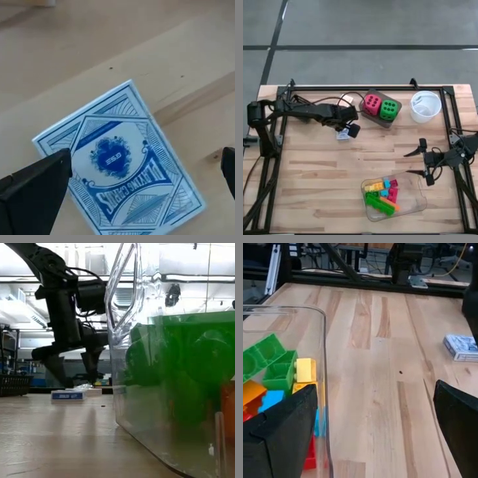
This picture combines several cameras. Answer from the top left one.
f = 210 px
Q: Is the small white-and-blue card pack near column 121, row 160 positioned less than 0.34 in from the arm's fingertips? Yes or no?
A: No.
